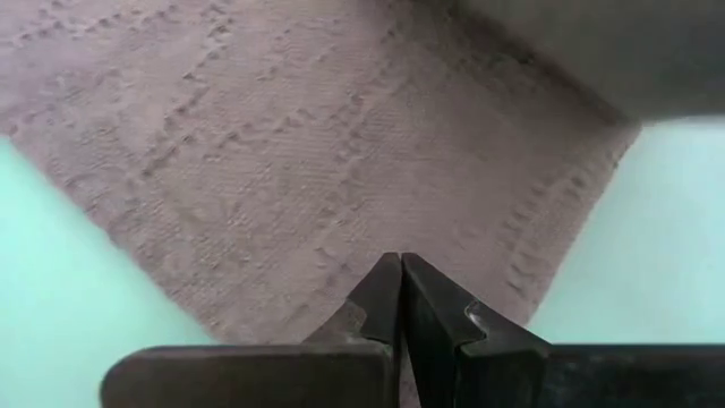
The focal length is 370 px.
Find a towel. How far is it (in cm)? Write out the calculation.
Position in the image: (283, 159)
Edges: (43, 171), (614, 171)
Size in pixels = 614 - 43 = 571 px
Real size ≈ 21.3 cm
Depth = focal length · real size / size in pixels = 370 · 21.3 / 571 = 13.8 cm
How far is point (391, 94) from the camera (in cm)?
14.7
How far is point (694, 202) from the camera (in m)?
0.154
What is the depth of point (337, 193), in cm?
13.2
